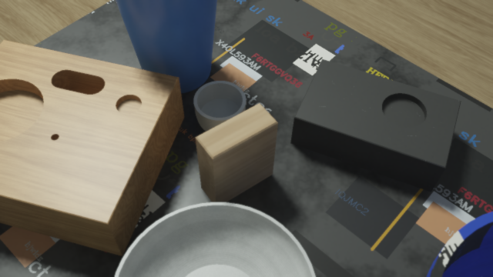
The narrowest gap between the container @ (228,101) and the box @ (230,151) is 0.023 meters.
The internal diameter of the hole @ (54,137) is 0.005 meters.
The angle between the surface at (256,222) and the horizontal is 64 deg.
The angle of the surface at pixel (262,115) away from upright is 90 deg.
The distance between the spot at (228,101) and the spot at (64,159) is 0.121 meters.
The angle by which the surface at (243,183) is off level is 90 deg.
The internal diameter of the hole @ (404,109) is 0.028 meters.
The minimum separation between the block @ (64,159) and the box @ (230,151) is 0.029 meters.
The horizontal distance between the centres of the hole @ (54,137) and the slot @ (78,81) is 0.043 meters.
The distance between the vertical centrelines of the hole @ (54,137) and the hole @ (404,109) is 0.212 meters.
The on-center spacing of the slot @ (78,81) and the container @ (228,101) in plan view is 0.087 meters.
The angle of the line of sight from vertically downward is 36 deg.
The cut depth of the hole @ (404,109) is 0.005 meters.
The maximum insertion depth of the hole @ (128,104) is 0.004 meters.
